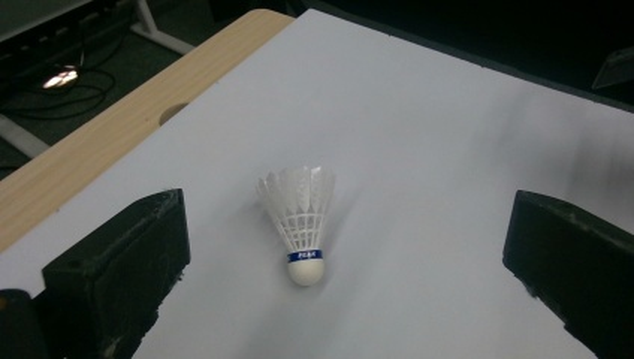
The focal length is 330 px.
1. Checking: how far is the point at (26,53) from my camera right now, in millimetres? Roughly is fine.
1570 millimetres
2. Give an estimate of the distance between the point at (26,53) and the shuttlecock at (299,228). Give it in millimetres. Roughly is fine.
2045 millimetres
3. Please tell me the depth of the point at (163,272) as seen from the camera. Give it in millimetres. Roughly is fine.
74 millimetres
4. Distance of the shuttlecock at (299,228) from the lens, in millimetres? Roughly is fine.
234 millimetres
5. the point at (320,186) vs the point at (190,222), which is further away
the point at (190,222)
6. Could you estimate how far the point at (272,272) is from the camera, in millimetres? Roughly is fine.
251 millimetres
